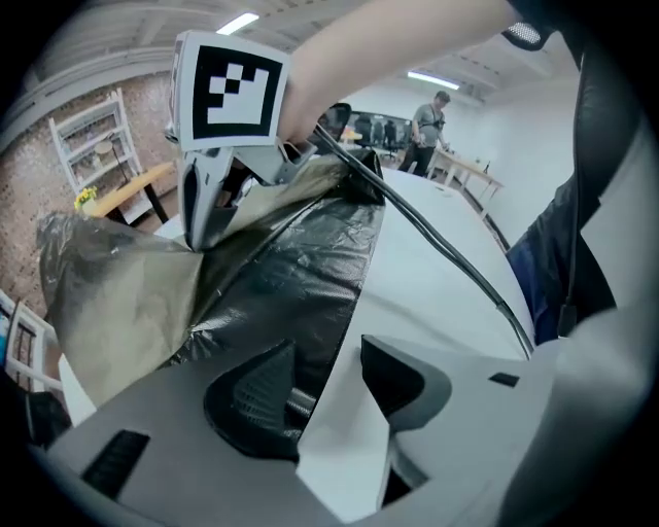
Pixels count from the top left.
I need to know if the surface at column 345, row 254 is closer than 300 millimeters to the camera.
yes
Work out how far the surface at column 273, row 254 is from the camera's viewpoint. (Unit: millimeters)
167 millimeters
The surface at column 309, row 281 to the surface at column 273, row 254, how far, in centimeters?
5.3 centimeters
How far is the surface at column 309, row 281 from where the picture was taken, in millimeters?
149 millimeters
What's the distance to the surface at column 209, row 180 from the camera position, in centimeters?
9.8 centimeters
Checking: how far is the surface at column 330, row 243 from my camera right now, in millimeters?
185 millimeters
